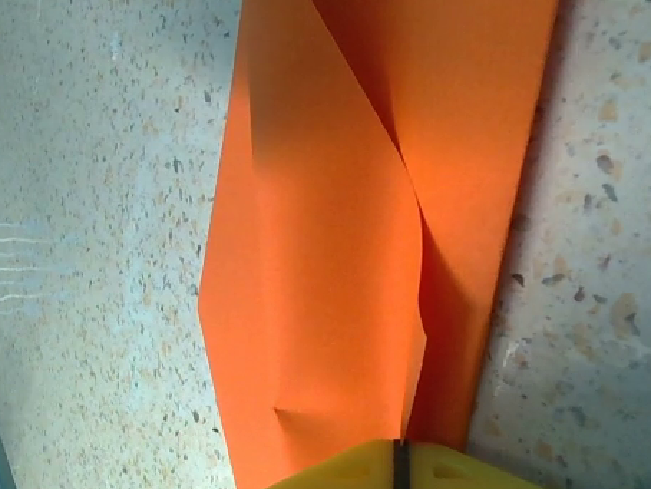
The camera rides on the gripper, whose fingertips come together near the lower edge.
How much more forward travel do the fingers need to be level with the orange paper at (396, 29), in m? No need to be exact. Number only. 0.03
